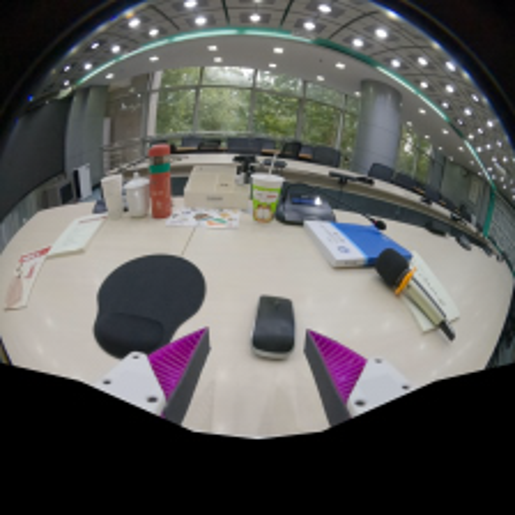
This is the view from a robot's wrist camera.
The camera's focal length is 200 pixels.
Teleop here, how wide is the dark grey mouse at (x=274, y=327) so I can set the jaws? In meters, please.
0.049 m
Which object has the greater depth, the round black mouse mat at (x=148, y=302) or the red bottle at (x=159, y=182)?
the red bottle
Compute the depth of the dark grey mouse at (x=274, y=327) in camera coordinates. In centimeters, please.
25.1 cm
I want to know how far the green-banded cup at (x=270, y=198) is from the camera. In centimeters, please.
52.2 cm
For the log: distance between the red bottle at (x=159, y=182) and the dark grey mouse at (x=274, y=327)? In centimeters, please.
49.6 cm
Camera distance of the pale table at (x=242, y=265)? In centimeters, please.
40.4 cm
